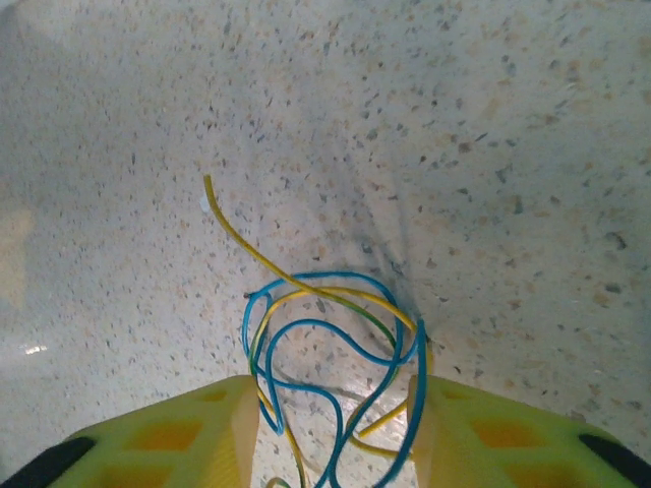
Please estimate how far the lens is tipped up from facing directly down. 36 deg
